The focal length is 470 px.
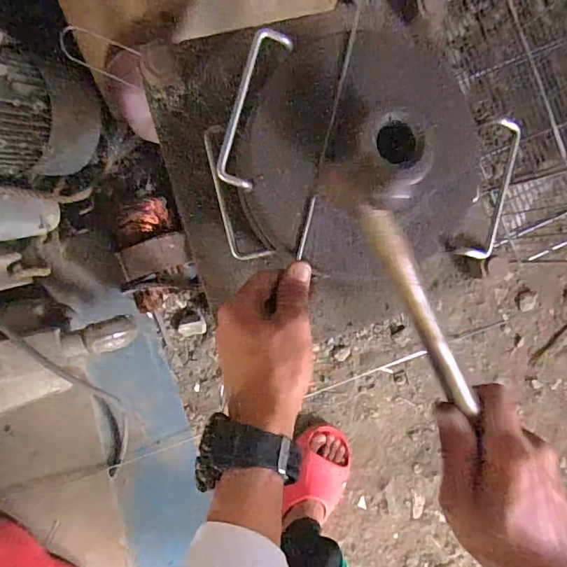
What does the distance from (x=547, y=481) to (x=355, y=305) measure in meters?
0.23

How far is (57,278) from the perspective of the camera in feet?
2.56

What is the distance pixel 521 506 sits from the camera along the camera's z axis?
28.1 cm

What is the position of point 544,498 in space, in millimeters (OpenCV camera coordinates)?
(159, 131, 286)

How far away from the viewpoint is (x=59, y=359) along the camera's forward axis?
0.63 meters

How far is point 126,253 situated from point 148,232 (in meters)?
0.05

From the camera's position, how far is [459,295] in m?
0.97

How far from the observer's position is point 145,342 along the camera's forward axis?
82.7 cm

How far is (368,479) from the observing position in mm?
937

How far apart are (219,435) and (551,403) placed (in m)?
0.98

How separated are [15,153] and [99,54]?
0.21 meters

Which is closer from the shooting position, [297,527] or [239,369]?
[239,369]

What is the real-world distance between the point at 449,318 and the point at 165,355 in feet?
1.88

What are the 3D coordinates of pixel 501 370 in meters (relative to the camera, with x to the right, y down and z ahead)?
(0.459, 0.183, 0.986)

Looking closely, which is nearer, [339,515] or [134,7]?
[134,7]

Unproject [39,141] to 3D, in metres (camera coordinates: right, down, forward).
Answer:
(-0.348, -0.202, 0.669)

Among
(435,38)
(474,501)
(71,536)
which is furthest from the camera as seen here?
(71,536)

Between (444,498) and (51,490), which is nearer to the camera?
(444,498)

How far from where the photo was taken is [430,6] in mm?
457

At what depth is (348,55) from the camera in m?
0.36

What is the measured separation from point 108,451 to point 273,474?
2.122ft

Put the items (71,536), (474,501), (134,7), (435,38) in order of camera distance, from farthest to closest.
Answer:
(71,536) → (134,7) → (435,38) → (474,501)

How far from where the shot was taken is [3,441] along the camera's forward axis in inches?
30.37
